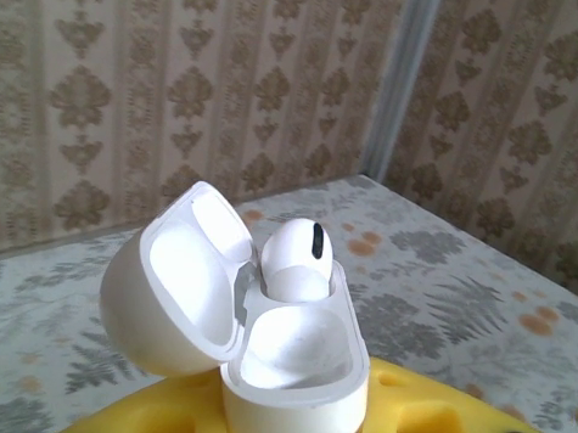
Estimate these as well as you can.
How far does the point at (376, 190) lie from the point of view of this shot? approximately 85.7 centimeters
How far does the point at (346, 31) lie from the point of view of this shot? approximately 74.9 centimeters
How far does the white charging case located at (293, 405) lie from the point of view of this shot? approximately 5.8 centimeters
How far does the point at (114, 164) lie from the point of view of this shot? approximately 58.8 centimeters
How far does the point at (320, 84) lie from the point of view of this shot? approximately 76.7 centimeters
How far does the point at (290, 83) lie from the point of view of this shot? approximately 72.1 centimeters
